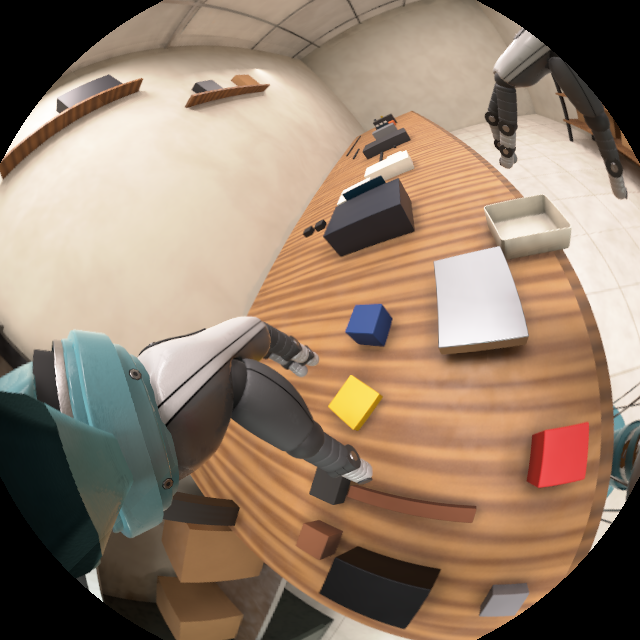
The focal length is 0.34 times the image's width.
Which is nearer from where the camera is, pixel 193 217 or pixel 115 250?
pixel 115 250

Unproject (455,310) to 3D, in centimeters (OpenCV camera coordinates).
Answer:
(19.4, -1.4, 26.5)

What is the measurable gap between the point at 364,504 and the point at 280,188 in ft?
4.906

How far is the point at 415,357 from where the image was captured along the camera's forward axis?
318mm

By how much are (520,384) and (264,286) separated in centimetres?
91.8

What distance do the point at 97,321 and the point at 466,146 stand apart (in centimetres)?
154.2

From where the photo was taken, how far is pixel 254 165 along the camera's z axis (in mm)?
1032

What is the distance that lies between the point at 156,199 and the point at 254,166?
0.665 metres

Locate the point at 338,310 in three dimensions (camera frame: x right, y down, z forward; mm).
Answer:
(44, -22, 505)

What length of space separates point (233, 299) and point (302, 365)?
30.87 inches

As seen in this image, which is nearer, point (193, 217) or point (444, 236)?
point (444, 236)

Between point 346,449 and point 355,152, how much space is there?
2.247 metres

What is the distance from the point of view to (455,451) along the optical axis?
20.0cm

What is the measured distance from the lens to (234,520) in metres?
0.316

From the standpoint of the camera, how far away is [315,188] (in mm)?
1467

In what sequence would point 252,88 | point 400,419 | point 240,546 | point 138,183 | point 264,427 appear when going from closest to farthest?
point 264,427, point 400,419, point 240,546, point 138,183, point 252,88

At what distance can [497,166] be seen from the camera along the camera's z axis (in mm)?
1414

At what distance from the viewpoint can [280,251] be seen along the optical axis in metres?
1.053

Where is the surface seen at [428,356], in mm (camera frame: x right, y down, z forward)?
(170, 57, 303)

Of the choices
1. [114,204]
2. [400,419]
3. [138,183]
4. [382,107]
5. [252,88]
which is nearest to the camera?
[400,419]

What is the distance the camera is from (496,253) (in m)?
0.252

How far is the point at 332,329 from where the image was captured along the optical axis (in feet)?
1.582

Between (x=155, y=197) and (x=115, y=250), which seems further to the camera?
(x=155, y=197)
